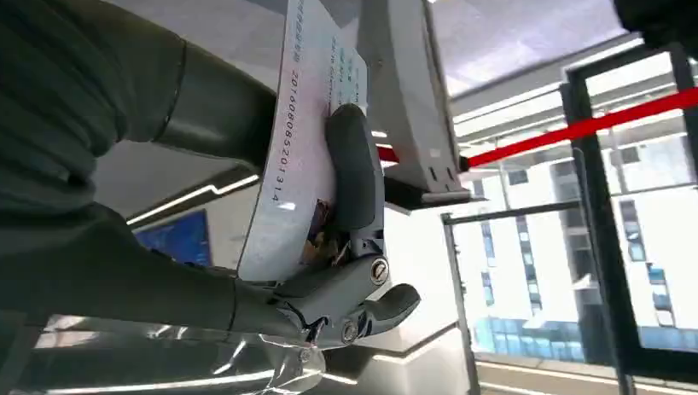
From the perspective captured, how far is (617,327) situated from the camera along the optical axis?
2834 millimetres

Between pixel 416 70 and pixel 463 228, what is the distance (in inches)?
119.25

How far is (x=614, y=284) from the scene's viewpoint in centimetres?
285.1

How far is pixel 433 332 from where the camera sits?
11.587 ft

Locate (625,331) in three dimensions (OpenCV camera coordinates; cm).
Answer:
(215.7, 104.4, 281.8)

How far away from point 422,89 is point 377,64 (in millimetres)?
185

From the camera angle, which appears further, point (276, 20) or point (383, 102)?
point (276, 20)

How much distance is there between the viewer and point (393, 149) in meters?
1.255

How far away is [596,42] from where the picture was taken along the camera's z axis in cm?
271.1

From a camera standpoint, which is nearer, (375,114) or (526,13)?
(375,114)

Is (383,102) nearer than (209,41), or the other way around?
(383,102)

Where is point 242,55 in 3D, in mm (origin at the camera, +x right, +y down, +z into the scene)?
(-612, -818, 2133)

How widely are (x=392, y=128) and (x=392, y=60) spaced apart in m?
0.224

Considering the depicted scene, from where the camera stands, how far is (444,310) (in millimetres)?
3762

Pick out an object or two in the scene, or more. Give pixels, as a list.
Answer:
- card [301,138]

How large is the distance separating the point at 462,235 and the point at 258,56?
9.462ft

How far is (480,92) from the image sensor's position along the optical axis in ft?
11.243

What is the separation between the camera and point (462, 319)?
13.002 ft
